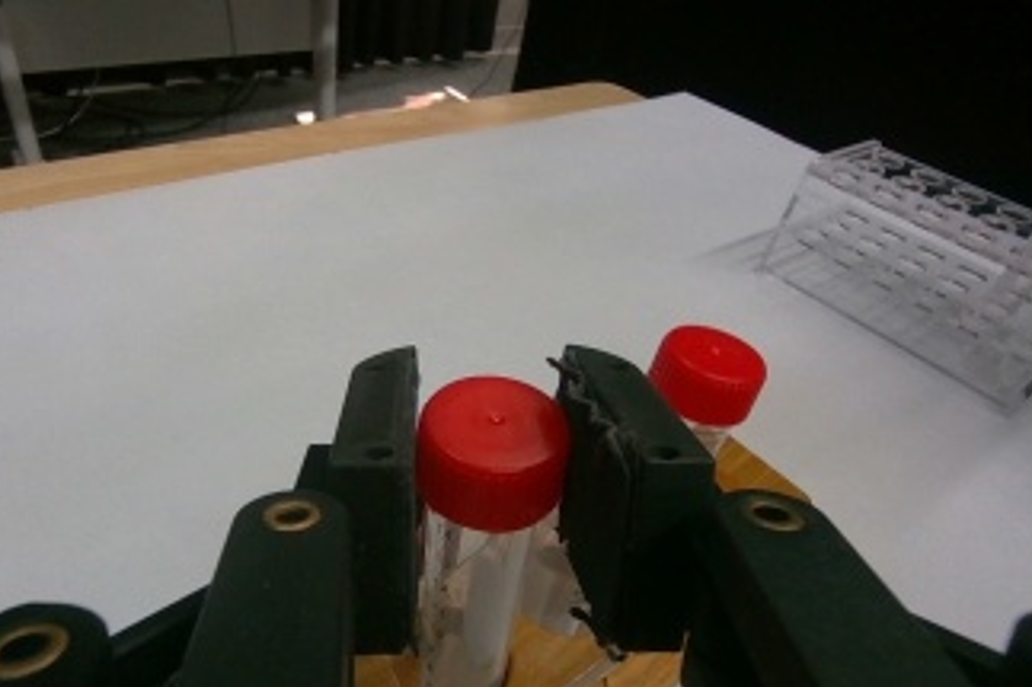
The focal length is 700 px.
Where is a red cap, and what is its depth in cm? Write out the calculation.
Location: (493, 439)
Opposite edges: (492, 378), (492, 532)
Size in the image = 532 - 378 = 154 px
Physical size ≈ 2.0 cm
Depth = focal length * physical size / size in the image = 700 * 2.0 / 154 = 9.1 cm
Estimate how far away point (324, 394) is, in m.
0.307
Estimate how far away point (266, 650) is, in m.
0.052
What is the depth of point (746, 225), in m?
0.484
